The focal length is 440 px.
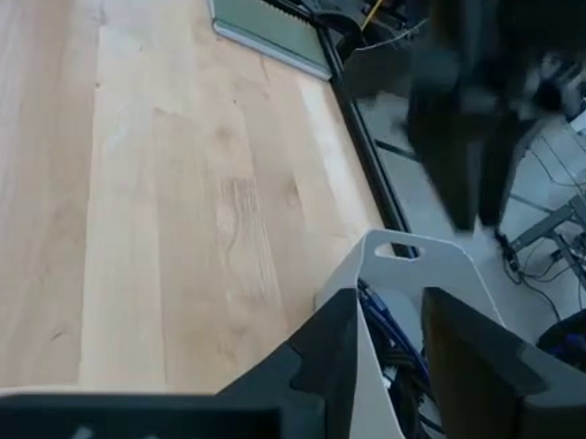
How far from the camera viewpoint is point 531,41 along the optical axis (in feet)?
0.710

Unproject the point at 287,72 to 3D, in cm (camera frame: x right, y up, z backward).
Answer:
(-0.5, 19.2, -57.8)

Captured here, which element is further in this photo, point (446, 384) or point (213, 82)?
point (213, 82)

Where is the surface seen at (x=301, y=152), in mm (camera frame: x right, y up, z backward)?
(10, 73, -486)

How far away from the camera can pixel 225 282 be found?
13.03 inches

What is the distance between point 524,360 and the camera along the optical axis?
2.49 inches

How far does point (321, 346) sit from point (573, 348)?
229.2 centimetres

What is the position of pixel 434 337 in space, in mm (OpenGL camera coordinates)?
(30, -25, -89)

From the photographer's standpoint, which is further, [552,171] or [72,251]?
[552,171]

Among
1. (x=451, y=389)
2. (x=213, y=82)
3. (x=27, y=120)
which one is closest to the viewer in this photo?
(x=451, y=389)

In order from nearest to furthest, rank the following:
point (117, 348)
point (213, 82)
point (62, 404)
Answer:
1. point (62, 404)
2. point (117, 348)
3. point (213, 82)

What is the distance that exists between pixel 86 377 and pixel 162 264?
88 millimetres

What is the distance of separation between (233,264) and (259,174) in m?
0.113

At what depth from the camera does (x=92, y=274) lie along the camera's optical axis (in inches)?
11.20

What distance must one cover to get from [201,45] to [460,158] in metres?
0.370

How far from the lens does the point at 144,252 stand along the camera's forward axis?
31.2 cm

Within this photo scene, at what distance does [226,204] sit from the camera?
1.249 ft

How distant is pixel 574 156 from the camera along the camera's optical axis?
3.448 metres

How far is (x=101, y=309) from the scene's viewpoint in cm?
27.4

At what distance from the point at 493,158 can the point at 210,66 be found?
0.337 meters

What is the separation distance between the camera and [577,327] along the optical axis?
6.195 ft

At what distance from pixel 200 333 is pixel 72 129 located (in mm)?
180

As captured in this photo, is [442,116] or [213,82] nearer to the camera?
[442,116]
